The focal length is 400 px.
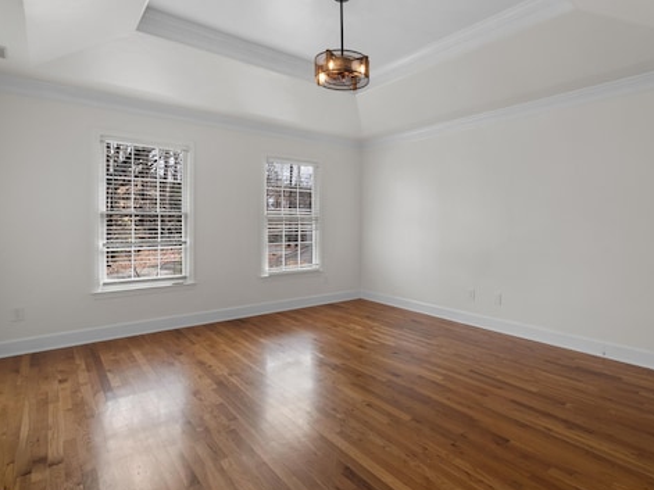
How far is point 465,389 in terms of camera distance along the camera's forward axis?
3144 mm

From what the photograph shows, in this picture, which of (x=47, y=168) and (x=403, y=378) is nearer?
(x=403, y=378)

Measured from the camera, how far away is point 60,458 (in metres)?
2.46

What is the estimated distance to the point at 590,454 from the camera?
7.19 ft

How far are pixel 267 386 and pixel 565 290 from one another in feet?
10.6

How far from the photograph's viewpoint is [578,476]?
6.59ft

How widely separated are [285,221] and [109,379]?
315 centimetres

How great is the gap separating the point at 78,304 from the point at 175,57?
9.26ft

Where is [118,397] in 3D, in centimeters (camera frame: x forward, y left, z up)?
(325, 154, -114)

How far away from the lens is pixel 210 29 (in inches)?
157

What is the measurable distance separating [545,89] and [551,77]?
0.23 metres

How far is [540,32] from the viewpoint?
325cm

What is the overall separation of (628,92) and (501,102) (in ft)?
4.06

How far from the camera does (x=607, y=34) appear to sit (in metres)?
2.97

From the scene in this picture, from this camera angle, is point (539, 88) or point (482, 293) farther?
point (482, 293)

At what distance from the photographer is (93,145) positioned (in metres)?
4.60

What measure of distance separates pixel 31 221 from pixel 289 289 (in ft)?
10.3

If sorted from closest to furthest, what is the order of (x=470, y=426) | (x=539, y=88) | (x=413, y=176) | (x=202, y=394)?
(x=470, y=426), (x=202, y=394), (x=539, y=88), (x=413, y=176)

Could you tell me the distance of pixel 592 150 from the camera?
12.4 ft

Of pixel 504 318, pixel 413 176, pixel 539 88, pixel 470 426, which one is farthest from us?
pixel 413 176

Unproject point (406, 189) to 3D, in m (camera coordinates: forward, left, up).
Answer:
(5.97, -1.25, 0.86)

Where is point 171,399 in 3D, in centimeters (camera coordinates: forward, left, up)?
(319, 114, -115)

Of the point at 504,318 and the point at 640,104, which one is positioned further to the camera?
the point at 504,318
